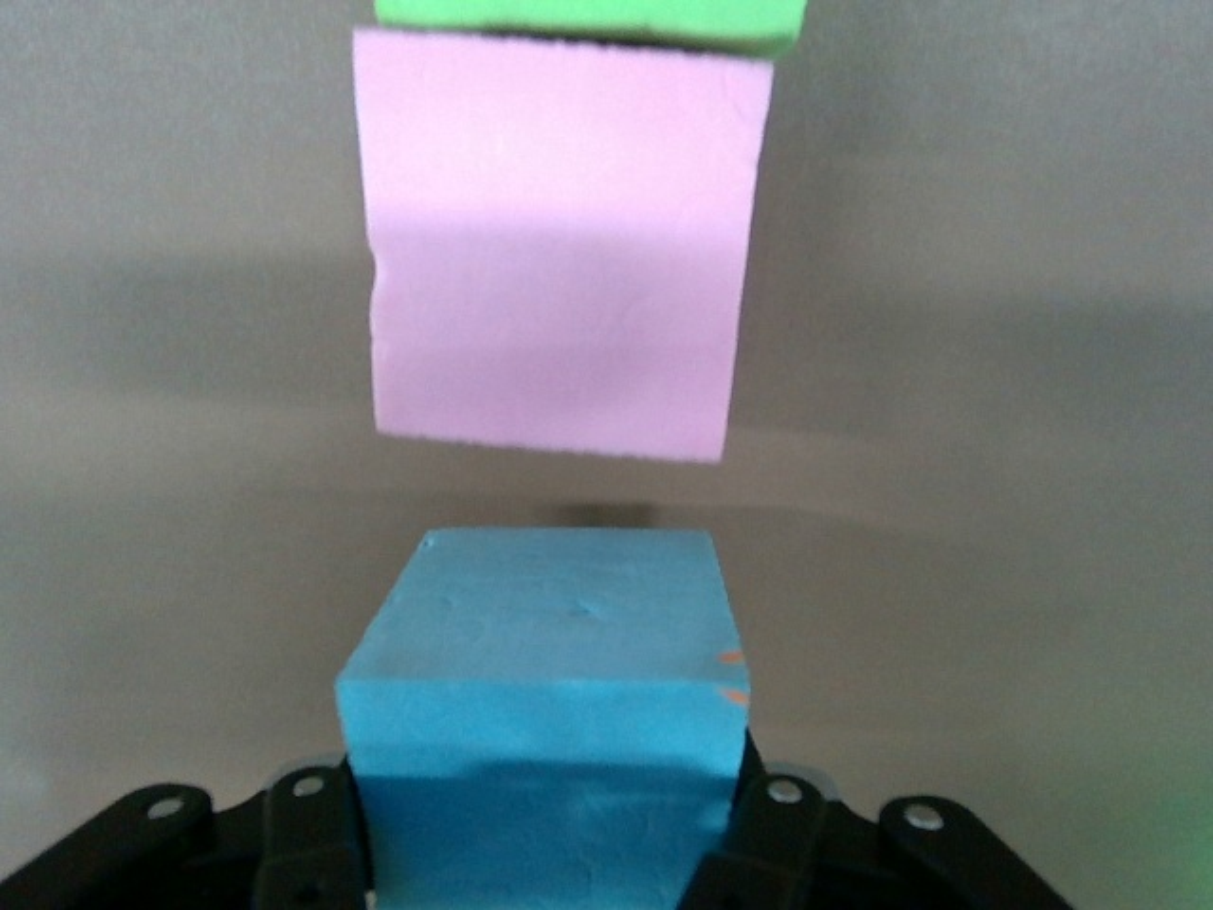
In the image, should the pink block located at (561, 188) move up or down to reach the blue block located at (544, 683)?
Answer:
down
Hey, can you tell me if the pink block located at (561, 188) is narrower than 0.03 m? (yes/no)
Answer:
No
